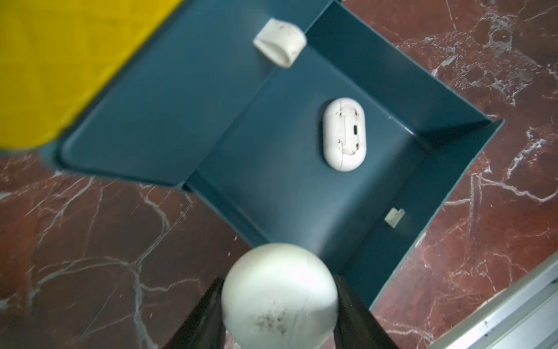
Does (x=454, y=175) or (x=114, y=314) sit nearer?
(x=454, y=175)

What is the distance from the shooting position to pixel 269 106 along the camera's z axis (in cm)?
21.1

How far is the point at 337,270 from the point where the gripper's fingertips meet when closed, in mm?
114

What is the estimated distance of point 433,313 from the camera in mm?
182

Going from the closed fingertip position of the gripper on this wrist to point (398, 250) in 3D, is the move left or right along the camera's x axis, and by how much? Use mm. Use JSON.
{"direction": "right", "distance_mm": 83}

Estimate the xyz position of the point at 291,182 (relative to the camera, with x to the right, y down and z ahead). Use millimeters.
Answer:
(13, 8, 199)

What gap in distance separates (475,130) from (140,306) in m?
0.34

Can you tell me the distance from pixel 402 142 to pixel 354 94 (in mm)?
70

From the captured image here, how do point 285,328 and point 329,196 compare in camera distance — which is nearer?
point 285,328

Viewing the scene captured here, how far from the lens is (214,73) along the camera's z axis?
0.292ft

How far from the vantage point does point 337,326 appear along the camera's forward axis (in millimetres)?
84

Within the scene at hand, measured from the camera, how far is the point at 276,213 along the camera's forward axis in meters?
0.19

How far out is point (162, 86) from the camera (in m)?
0.07

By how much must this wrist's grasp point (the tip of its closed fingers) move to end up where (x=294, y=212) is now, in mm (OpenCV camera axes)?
(16, -14, 99)

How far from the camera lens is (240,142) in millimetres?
205

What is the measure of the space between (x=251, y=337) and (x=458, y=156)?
0.609 feet

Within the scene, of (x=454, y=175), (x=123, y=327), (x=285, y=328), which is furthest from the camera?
(x=123, y=327)

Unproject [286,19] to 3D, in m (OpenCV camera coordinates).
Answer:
(0.005, -0.082, 0.110)

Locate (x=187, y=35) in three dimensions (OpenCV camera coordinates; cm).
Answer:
(-3.1, -4.4, 6.7)

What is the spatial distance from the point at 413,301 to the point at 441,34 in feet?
0.90

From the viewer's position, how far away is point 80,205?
0.21m

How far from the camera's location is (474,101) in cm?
21.2

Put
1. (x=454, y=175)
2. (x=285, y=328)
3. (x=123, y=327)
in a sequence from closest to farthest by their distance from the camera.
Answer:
(x=285, y=328) < (x=454, y=175) < (x=123, y=327)

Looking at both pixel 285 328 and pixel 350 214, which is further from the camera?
pixel 350 214

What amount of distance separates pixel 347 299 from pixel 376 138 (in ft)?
0.56

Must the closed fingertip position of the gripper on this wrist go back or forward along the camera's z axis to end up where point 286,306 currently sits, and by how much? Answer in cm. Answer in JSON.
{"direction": "back", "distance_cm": 2.2}

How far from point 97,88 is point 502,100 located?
13.26 inches
